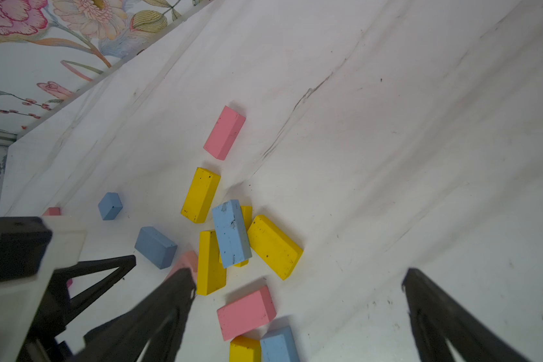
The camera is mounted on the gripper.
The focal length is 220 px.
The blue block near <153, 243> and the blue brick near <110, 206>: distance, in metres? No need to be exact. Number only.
0.12

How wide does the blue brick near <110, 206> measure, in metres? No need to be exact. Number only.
0.04

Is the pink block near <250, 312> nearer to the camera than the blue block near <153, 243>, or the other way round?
pink block

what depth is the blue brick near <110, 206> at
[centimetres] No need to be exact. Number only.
34

